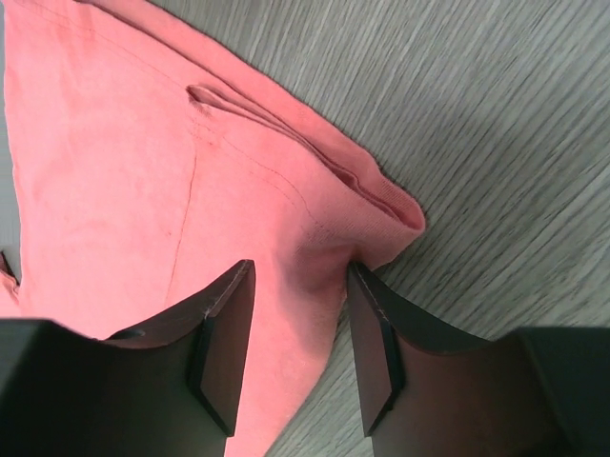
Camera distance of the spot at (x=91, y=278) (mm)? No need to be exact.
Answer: about 326 millimeters
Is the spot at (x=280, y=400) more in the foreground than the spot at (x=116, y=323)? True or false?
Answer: true
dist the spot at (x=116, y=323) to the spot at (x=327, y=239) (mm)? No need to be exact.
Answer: about 248 millimeters
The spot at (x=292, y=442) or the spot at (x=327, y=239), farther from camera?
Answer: the spot at (x=292, y=442)
